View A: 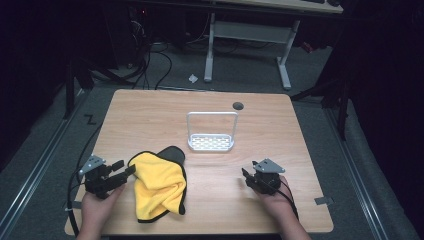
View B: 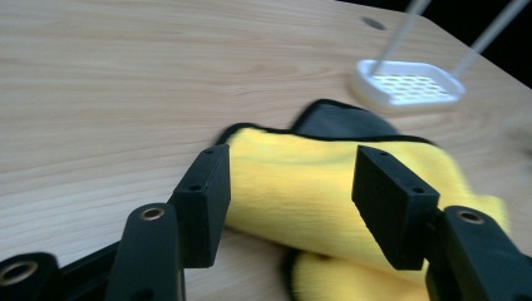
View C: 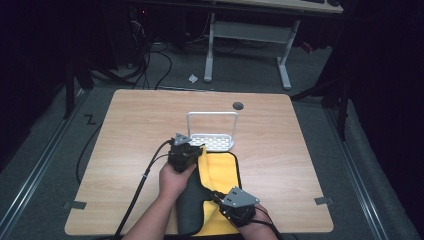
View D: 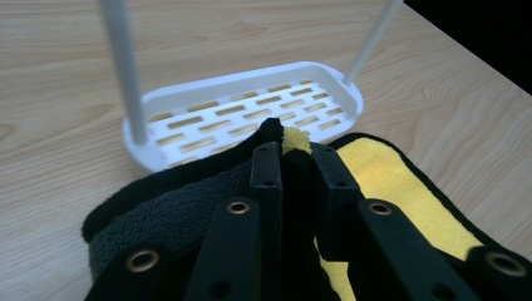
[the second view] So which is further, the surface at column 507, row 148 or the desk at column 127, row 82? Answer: The surface at column 507, row 148.
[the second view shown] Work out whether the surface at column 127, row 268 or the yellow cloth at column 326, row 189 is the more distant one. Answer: The yellow cloth at column 326, row 189.
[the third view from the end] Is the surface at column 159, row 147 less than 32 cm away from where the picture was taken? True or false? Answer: True.
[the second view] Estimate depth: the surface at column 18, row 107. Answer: About 17 cm.
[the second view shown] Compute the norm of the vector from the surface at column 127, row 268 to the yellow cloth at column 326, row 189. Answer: About 10 cm.
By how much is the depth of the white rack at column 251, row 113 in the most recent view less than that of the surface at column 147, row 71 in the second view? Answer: 4 cm.
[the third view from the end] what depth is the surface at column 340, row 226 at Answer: About 13 cm.
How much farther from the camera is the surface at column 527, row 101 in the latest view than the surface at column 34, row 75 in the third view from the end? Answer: 15 cm.
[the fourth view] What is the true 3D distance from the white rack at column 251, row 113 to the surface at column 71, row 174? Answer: About 11 cm.
